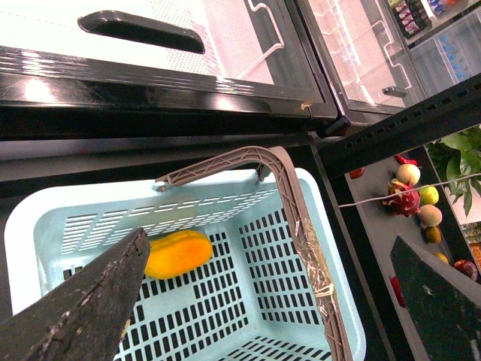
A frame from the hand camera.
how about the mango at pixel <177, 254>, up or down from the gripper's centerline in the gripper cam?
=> down
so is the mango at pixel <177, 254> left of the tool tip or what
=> yep
